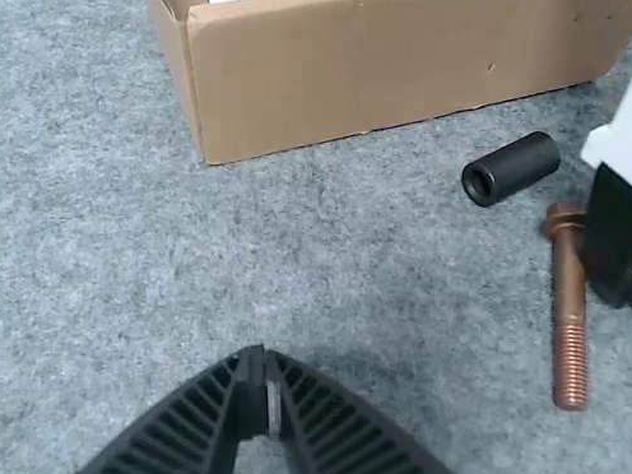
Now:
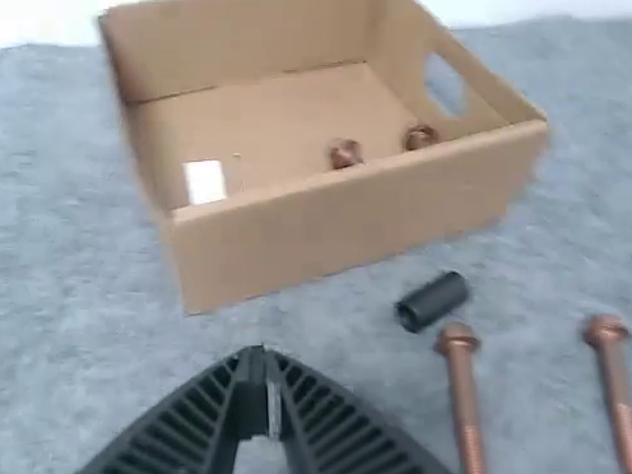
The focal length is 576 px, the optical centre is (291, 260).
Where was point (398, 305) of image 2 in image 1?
[467, 170]
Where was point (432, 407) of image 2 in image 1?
[504, 295]
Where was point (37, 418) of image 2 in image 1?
[15, 274]
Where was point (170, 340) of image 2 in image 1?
[182, 195]
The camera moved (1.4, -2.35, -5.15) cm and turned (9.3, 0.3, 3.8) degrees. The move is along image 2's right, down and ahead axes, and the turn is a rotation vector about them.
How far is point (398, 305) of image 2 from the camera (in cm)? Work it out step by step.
Same point in image 1: (467, 170)
Lens distortion: small
With the camera's turn undone = (467, 170) rotated by (-9.3, -0.3, -3.8) degrees = (458, 253)
Disparity in x = 458 − 398 = 60 px
Pixels from centre = 458 − 291 = 167 px
Depth = (focal length × move right − pixels from centre × move ahead) ÷ disparity = (576 × 1.4 − 167 × (-5.15)) ÷ 60 = (806.4 − (-860.05)) ÷ 60 = 1666.45 ÷ 60 = 27.8 cm
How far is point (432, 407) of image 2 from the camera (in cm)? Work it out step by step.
Same point in image 1: (504, 295)
Lens distortion: small
With the camera's turn undone = (504, 295) rotated by (-9.3, -0.3, -3.8) degrees = (510, 376)
Disparity in x = 510 − 432 = 78 px
Pixels from centre = 510 − 291 = 219 px
Depth = (focal length × move right − pixels from centre × move ahead) ÷ disparity = (576 × 1.4 − 219 × (-5.15)) ÷ 78 = (806.4 − (-1127.85)) ÷ 78 = 1934.25 ÷ 78 = 24.8 cm
